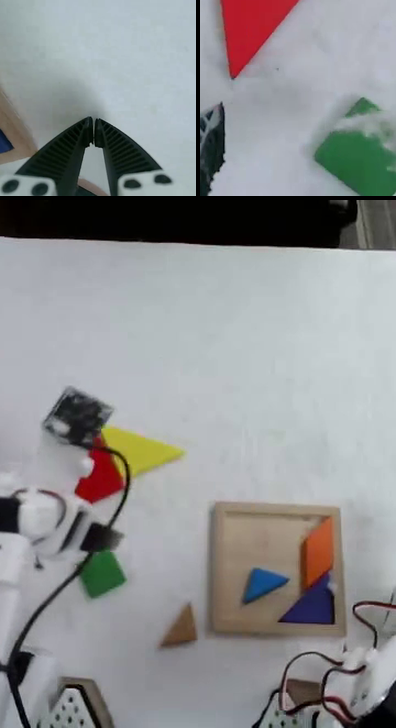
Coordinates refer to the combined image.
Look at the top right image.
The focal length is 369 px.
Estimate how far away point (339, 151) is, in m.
0.155
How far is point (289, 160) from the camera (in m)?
0.168
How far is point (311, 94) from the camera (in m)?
0.165
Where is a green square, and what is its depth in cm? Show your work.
Pixel: (362, 162)
Edge pixels: (345, 184), (394, 121)
Apparent span = √((394 - 345)² + (184 - 121)²) = 80 px
True span ≈ 3.4 cm
Depth = focal length × true span / apparent span = 369 × 3.4 / 80 = 15.7 cm
